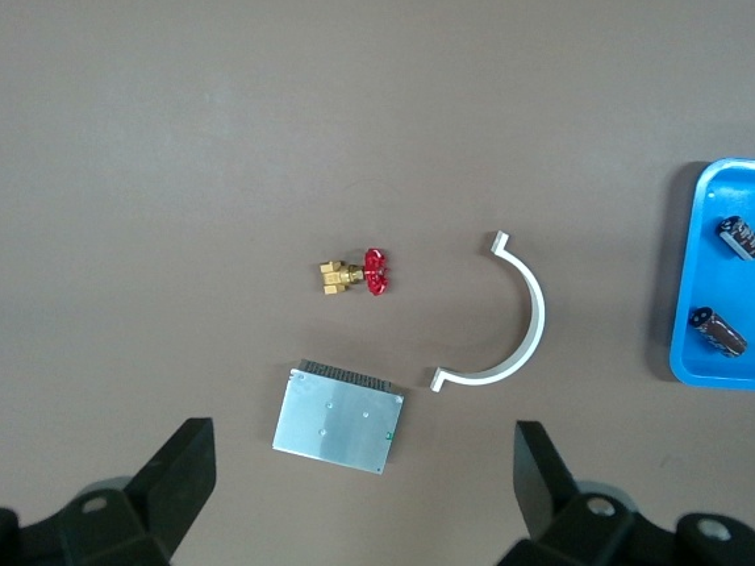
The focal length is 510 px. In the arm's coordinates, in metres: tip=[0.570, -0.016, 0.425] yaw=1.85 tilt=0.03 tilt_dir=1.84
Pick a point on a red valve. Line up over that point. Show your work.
Red valve: pixel (375, 262)
Where the gripper would land: (375, 282)
Error right in the image ≈ 0.000 m
Error up in the image ≈ 0.021 m
Image right, in the arm's axes = (cos(yaw), sin(yaw)) = (cos(1.85), sin(1.85)) = (-0.276, 0.961)
Image up, in the arm's axes = (-sin(yaw), cos(yaw)) = (-0.961, -0.276)
Move = error right × image right + error up × image up = 0.000 × (-0.276, 0.961) + 0.021 × (-0.961, -0.276) = (-0.020, -0.006) m
Goal = tip + move = (0.570, -0.016) + (-0.020, -0.006) = (0.550, -0.022) m
Length of the move = √((-0.020)² + (-0.006)²) = 0.021 m
Lined up to begin with (within 0.02 m)? 0.021 ≥ 0.02, so no
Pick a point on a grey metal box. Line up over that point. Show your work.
Grey metal box: pixel (341, 413)
Where the gripper would land: (375, 282)
Error right in the image ≈ -0.043 m
Error up in the image ≈ -0.149 m
Image right, in the arm's axes = (cos(yaw), sin(yaw)) = (cos(1.85), sin(1.85)) = (-0.276, 0.961)
Image up, in the arm's axes = (-sin(yaw), cos(yaw)) = (-0.961, -0.276)
Move = error right × image right + error up × image up = -0.043 × (-0.276, 0.961) + (-0.149) × (-0.961, -0.276) = (0.155, 0.000) m
Goal = tip + move = (0.570, -0.016) + (0.155, 0.000) = (0.725, -0.016) m
Length of the move = √(0.155² + 0.000²) = 0.155 m
Lined up to begin with (within 0.02 m)? 0.155 ≥ 0.02, so no
